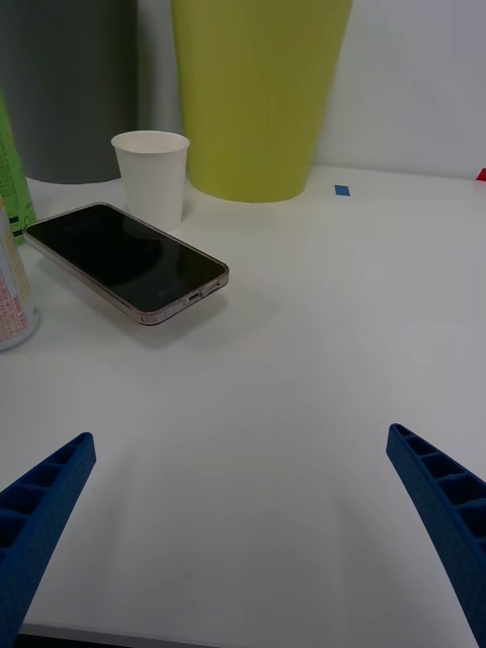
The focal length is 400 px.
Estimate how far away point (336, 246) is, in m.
0.41
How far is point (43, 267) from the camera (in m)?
0.34
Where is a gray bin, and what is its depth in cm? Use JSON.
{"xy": [72, 87], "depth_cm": 42.4}
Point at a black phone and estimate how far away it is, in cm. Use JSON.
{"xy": [126, 260], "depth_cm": 28.6}
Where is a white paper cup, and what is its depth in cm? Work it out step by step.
Pixel: (152, 173)
Edge pixels: (122, 177), (185, 183)
Size in pixels = sqrt((185 - 122)**2 + (183 - 177)**2) = 63 px
Physical size ~ 6.1 cm
Distance from the camera = focal length * physical size / size in pixels = 400 * 6.1 / 63 = 38.7 cm
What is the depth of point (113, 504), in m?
0.19
